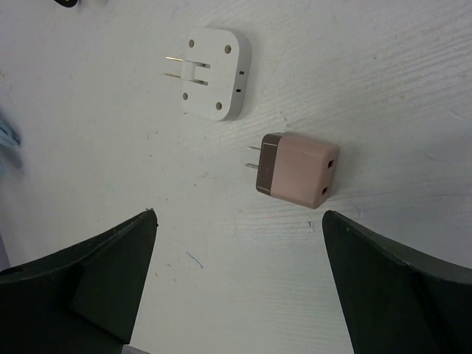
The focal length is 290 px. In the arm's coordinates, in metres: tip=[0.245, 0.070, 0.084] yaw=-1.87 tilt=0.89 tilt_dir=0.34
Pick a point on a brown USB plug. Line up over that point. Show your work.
Brown USB plug: pixel (297, 165)
Where the gripper would land: (283, 197)
Error right in the image: about 0.010 m
Error up in the image: about 0.023 m
Image right, in the arm's axes = (cos(yaw), sin(yaw)) = (cos(-1.87), sin(-1.87)) = (-0.295, -0.956)
Image up, in the arm's axes = (-sin(yaw), cos(yaw)) = (0.956, -0.295)
Move = error right * image right + error up * image up = 0.010 * (-0.295, -0.956) + 0.023 * (0.956, -0.295) = (0.019, -0.016) m
New position = tip + move = (0.245, 0.070) + (0.019, -0.016) = (0.264, 0.054) m
Length of the move = sqrt(0.019^2 + (-0.016)^2) = 0.025 m
Lined up before moving (within 0.02 m)? 0.025 >= 0.02, so no
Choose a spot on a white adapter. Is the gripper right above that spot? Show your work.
White adapter: pixel (217, 62)
Where the gripper would land: (283, 197)
Error right in the image: about -0.060 m
Error up in the image: about 0.090 m
Image right, in the arm's axes = (cos(yaw), sin(yaw)) = (cos(-1.87), sin(-1.87)) = (-0.295, -0.956)
Image up, in the arm's axes = (-sin(yaw), cos(yaw)) = (0.956, -0.295)
Move = error right * image right + error up * image up = -0.060 * (-0.295, -0.956) + 0.090 * (0.956, -0.295) = (0.104, 0.031) m
New position = tip + move = (0.245, 0.070) + (0.104, 0.031) = (0.349, 0.101) m
Length of the move = sqrt(0.104^2 + 0.031^2) = 0.109 m
Lined up (within 0.02 m)? 0.109 >= 0.02, so no
